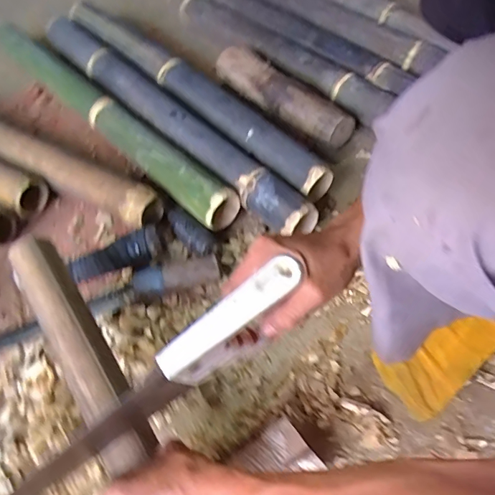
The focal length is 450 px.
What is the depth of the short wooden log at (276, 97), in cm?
73.6
